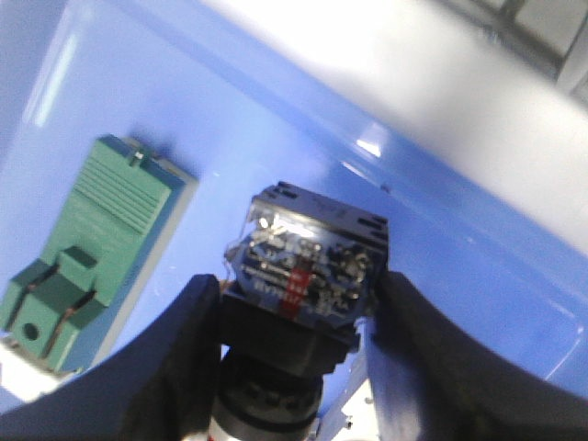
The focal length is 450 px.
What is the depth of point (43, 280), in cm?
21.0
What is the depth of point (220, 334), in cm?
11.3
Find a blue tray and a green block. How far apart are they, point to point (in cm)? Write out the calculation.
Blue tray: at (459, 277), depth: about 20.5 cm
Green block: at (96, 243), depth: about 20.9 cm
Offset across the image: about 16.6 cm
Depth offset = 20.9 - 20.5 = 0.4 cm
Distance = sqrt(offset across the image^2 + depth offset^2) = sqrt(16.6^2 + 0.4^2) = 16.6 cm
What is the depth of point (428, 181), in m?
0.172
